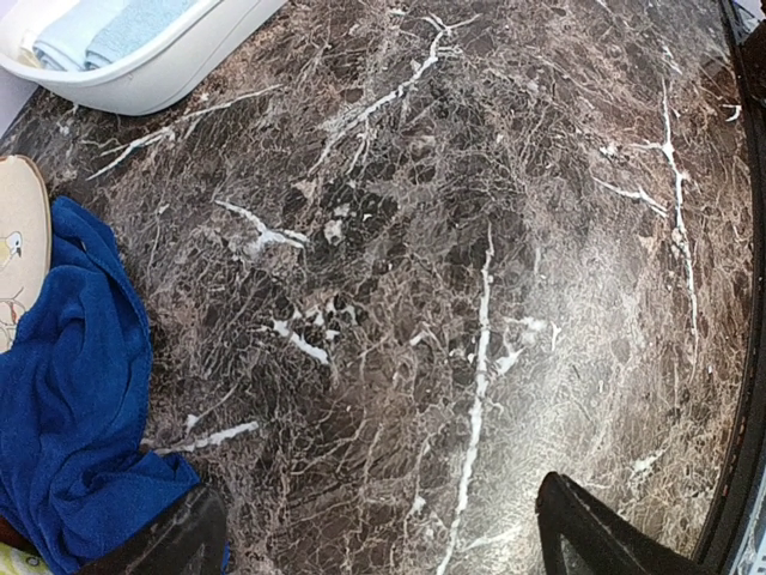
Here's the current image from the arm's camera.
remaining TCP advance to the royal blue towel at column 80, row 490?
A) 10.0 cm B) 21.3 cm C) 4.7 cm
Answer: C)
I need to line up with the royal blue towel at column 80, row 490. How far sideways?
A) 16.7 cm left B) 16.7 cm right
Answer: A)
